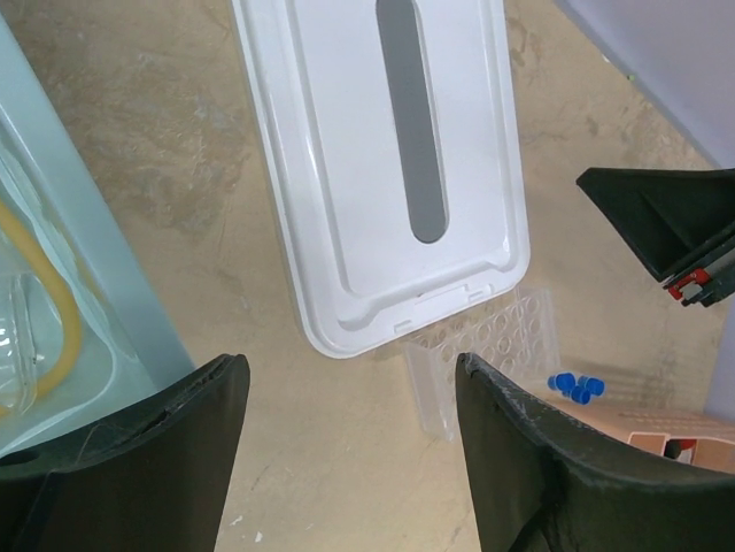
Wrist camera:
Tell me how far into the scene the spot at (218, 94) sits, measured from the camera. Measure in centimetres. That's 28 cm.
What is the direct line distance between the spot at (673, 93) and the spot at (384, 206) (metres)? approx 0.41 m
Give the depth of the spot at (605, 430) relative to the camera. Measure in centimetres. Estimated at 41 cm.
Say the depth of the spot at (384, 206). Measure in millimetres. The depth is 339 mm.
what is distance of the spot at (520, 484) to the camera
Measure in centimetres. The camera is 8 cm from the spot at (520, 484).
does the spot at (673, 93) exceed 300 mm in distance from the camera yes
